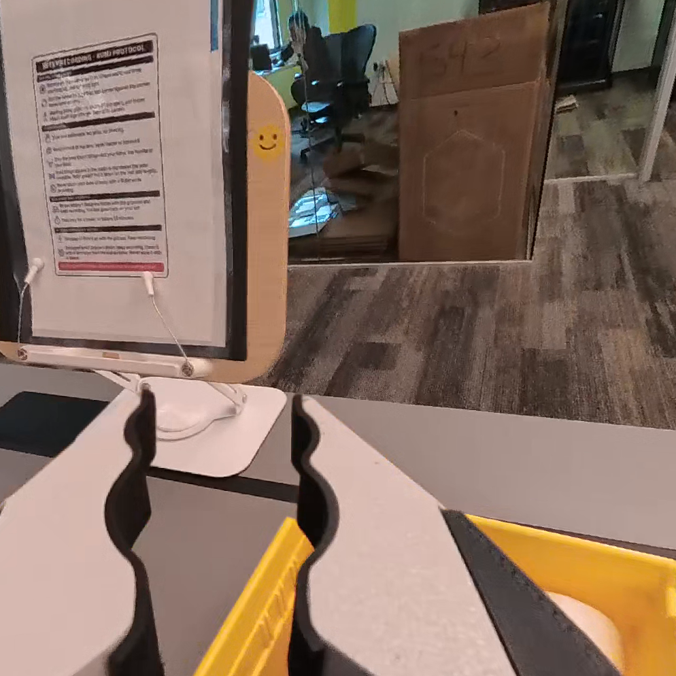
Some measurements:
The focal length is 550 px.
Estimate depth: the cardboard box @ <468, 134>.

About 2.65 m

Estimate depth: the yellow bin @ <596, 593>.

About 0.33 m

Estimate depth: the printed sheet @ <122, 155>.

About 0.46 m

